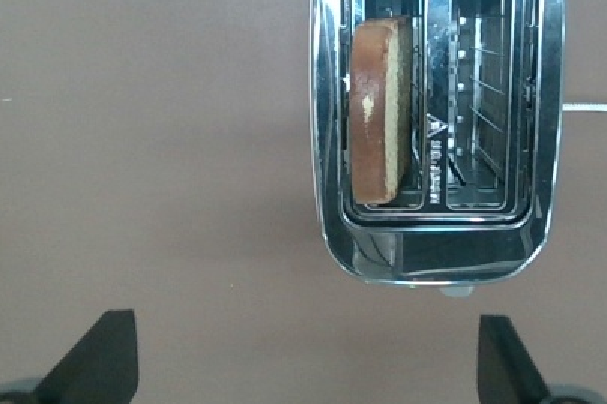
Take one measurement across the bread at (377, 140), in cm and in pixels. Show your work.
Real size ~ 10.5 cm
Edge pixels: (376, 206), (381, 19)
Size in pixels = sqrt((381 - 376)**2 + (206 - 19)**2) = 187 px
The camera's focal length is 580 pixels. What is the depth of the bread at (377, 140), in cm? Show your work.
Distance from the camera = focal length * real size / size in pixels = 580 * 10.5 / 187 = 32.6 cm
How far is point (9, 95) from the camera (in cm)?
54.6
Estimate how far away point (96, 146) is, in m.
0.55
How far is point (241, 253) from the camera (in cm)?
56.5
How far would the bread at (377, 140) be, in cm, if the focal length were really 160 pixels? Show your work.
Distance from the camera = focal length * real size / size in pixels = 160 * 10.5 / 187 = 9.0 cm
